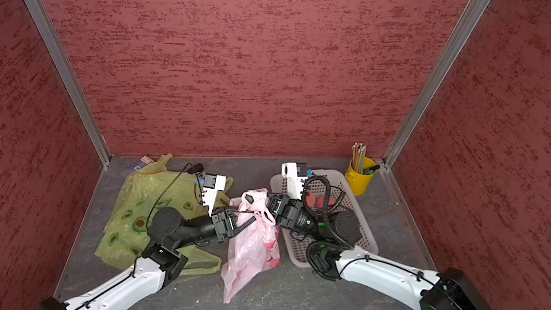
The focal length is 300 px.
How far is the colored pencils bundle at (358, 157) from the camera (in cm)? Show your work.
Endpoints: (355, 172), (360, 142)
True size ≈ 10.7 cm
Apparent size = √((360 − 355)² + (172 − 142)²) = 30 px
Depth = focal length × true size ÷ apparent size = 300 × 10.7 ÷ 30 = 107.0 cm
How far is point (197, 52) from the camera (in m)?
0.908
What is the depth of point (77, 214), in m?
1.060
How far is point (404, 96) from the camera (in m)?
1.049
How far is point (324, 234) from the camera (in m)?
0.591
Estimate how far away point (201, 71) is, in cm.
95.3
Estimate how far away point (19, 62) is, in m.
0.767
